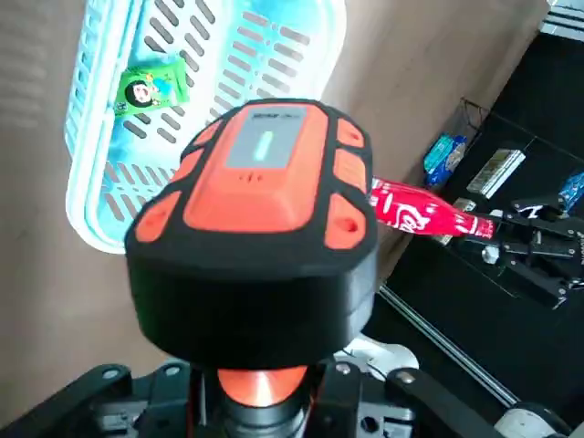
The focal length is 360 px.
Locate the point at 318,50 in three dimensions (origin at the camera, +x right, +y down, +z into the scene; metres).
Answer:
(0.028, -0.193, 0.391)

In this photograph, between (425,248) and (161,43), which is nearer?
(161,43)

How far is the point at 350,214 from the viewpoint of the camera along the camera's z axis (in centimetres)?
8.2

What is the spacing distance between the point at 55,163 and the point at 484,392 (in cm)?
151.4

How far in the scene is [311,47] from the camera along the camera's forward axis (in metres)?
0.397

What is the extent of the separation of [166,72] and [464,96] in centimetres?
93.4

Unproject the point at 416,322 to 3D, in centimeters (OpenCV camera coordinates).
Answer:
(52.2, 41.8, 149.7)

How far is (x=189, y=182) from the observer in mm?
93

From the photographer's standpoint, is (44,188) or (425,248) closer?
(44,188)

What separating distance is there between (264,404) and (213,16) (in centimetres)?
49.4

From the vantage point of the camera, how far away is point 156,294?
74 mm

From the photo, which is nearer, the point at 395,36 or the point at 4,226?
the point at 4,226

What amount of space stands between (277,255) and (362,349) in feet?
2.977

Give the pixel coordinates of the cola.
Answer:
[425,211]

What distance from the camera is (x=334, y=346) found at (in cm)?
7.8

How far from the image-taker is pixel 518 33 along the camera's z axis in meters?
1.047

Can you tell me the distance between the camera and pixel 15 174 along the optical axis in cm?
41.9

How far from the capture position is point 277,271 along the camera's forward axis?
0.069 metres
